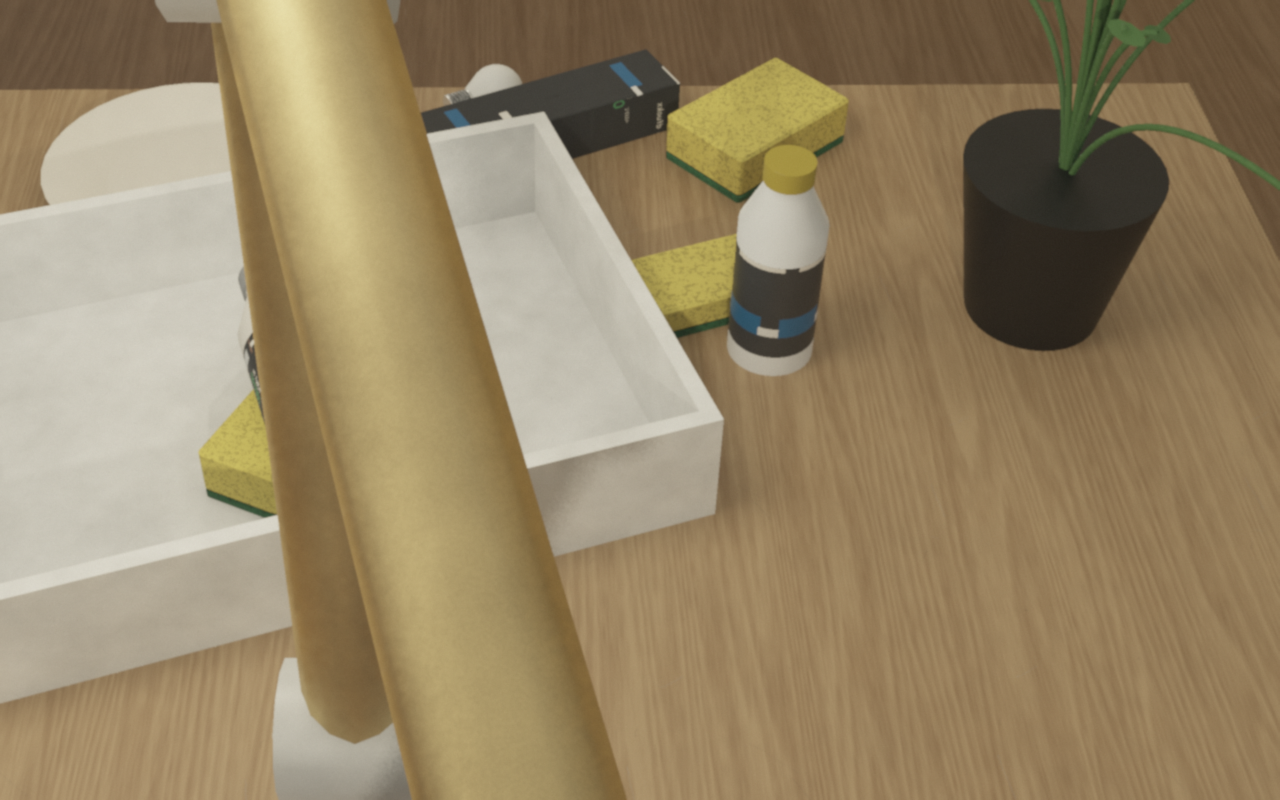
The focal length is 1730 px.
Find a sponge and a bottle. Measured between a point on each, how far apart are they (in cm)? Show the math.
Sponge: pixel (754, 125), depth ≈ 118.2 cm
Bottle: pixel (778, 267), depth ≈ 99.7 cm
Difference across the image ≈ 11.1 cm
Depth difference = 118.2 - 99.7 = 18.5 cm
Straight-line distance = √(difference across the image² + depth difference²) = √(11.1² + 18.5²) = 21.6 cm
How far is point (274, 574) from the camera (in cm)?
87.5
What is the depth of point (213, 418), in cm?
101.0
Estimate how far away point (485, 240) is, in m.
1.137
